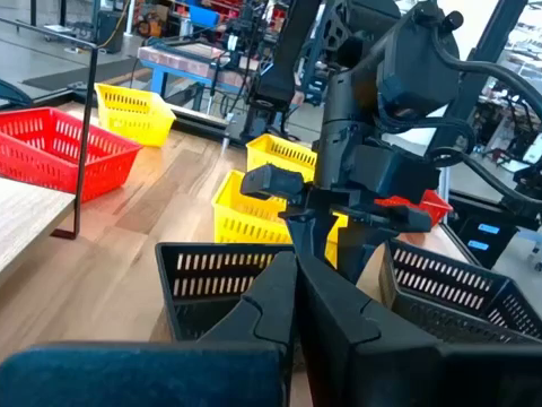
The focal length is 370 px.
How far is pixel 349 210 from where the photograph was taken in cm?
30.4

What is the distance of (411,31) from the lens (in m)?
0.255

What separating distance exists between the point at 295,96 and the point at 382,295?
45.9cm

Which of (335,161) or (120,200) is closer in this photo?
(335,161)

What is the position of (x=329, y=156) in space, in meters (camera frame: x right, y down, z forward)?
(0.048, -0.039, 0.305)

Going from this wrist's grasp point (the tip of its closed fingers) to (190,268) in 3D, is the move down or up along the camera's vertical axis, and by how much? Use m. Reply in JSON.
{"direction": "down", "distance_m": 0.036}

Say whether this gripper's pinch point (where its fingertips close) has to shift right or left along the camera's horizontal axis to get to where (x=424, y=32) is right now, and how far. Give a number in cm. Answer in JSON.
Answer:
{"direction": "right", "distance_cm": 9.7}

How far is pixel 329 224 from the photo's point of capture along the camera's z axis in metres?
0.321

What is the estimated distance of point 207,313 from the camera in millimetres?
314

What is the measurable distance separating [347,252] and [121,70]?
3.525 m

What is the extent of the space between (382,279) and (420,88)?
0.787 ft

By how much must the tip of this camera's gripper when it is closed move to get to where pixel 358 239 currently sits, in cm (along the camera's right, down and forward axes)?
(6.8, 1.2, 21.6)

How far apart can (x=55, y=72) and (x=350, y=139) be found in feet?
12.613

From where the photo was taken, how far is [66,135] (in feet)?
1.611

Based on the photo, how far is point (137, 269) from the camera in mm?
340

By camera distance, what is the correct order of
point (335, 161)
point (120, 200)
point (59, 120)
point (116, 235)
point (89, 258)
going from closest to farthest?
1. point (335, 161)
2. point (89, 258)
3. point (116, 235)
4. point (120, 200)
5. point (59, 120)

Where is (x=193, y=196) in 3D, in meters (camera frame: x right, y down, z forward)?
(-0.106, -0.010, 0.501)

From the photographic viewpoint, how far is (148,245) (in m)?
0.375

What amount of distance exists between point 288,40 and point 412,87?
0.471 m

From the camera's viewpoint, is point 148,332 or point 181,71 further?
point 181,71

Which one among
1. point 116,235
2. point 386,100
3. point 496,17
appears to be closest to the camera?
point 386,100

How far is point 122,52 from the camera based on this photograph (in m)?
3.629

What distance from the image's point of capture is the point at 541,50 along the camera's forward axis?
3220mm

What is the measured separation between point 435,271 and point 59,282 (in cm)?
39.3

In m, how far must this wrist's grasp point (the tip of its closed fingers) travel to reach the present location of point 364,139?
0.217

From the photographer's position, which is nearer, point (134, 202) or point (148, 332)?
point (148, 332)

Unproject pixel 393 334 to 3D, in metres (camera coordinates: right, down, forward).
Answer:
(0.020, 0.022, 0.060)
